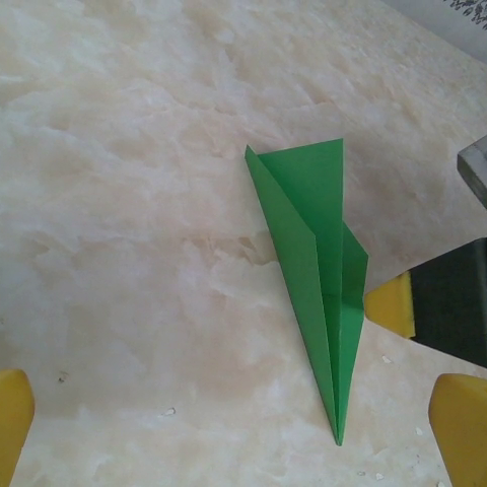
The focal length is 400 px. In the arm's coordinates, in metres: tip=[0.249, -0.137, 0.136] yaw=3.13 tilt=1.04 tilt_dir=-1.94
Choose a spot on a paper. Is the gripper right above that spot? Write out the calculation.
Paper: at (298, 182)
Spot straight below the gripper: (92, 422)
Offset right in the image ≈ 0.104 m
Offset up in the image ≈ 0.156 m
Image right, in the arm's axes = (cos(yaw), sin(yaw)) = (cos(3.13), sin(3.13)) = (-1.000, 0.012)
Image up, in the arm's axes = (-sin(yaw), cos(yaw)) = (-0.012, -1.000)
Move = offset right * image right + offset up * image up = 0.104 * (-1.000, 0.012) + 0.156 * (-0.012, -1.000) = (-0.106, -0.155) m
Target = tip + move = (0.249, -0.137) + (-0.106, -0.155) = (0.143, -0.292) m
Length of the move = sqrt((-0.106)^2 + (-0.155)^2) = 0.188 m
Lined up (within 0.02 m)? 0.188 >= 0.02, so no
